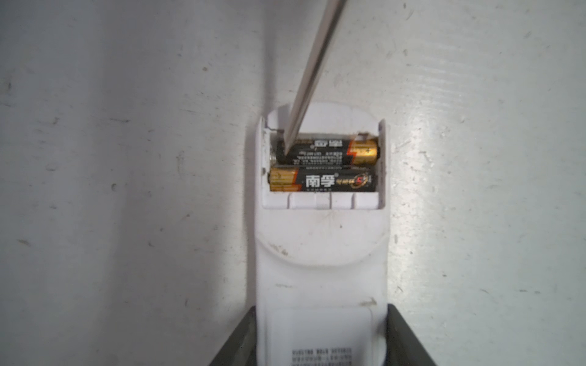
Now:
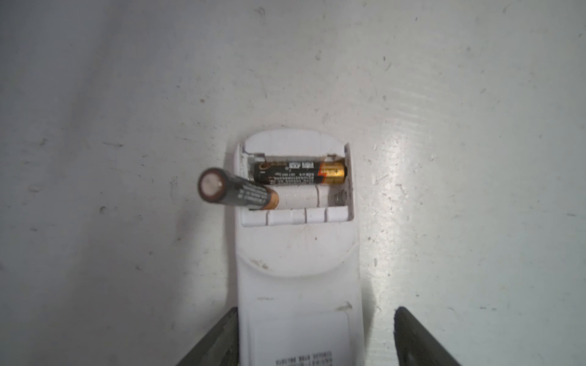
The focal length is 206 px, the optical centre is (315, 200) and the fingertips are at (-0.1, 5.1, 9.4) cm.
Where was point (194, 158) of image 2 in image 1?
[200, 131]
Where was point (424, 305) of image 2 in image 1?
[452, 286]
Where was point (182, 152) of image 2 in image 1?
[187, 125]
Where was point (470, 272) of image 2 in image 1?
[508, 250]
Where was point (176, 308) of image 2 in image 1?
[188, 285]
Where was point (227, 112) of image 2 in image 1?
[231, 80]
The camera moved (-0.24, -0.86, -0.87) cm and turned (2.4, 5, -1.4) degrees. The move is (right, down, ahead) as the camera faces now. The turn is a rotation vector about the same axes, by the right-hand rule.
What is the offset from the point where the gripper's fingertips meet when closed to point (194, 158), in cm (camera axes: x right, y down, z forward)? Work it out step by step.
Same point in image 1: (200, 131)
Lens distortion: small
Corrected for the turn = (200, 131) rotated by (-2.4, -5, 1.4) degrees = (179, 134)
Parallax in y = 134 - 158 = -24 px
Pixels from centre = 134 - 200 = -66 px
Depth = (focal length × move down - pixels from centre × move ahead) / parallax = (206 × (-0.86) - (-66) × (-0.87)) / (-24) = (-177.16 - 57.42) / (-24) = -234.58 / (-24) = 9.8 cm
Right of the camera = (x - centre x) × depth / focal length = (194 - 315) × 9.8 / 206 = -5.8 cm
Down from the camera = (y - centre y) × depth / focal length = (158 - 200) × 9.8 / 206 = -2.0 cm
From the fingertips = (right, down, depth) - fingertips = (-5.8, -2.0, 9.8) - (-0.1, 5.1, 9.4) = (-5.7, -7.1, 0.4) cm
Between the fingers? no
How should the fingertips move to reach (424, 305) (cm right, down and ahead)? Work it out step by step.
Same point in image 1: (452, 286)
Lens distortion: small, but non-square pixels can throw off triangulation
Estimated depth ≈ 11.3 cm
Right of the camera ≈ 5.9 cm
Down from the camera ≈ 5.3 cm
From the fingertips = (right, down, depth) - fingertips = (5.9, 5.3, 11.3) - (-0.1, 5.1, 9.4) = (6.0, 0.2, 1.9) cm
Between the fingers? no
